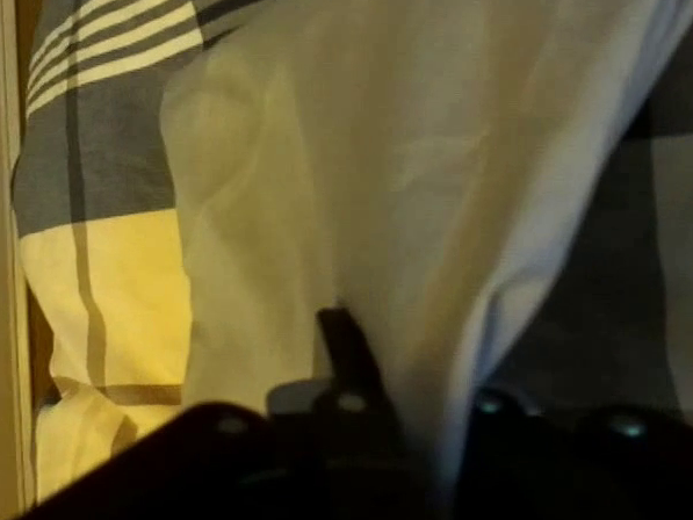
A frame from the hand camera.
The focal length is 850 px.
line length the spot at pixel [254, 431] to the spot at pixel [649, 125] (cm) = 15.4
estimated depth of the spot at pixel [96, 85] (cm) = 34.9
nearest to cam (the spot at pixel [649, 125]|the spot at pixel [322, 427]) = spot at pixel [322, 427]
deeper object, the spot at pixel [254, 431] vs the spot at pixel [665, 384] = spot at pixel [665, 384]
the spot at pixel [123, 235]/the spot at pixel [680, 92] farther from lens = spot at pixel [123, 235]
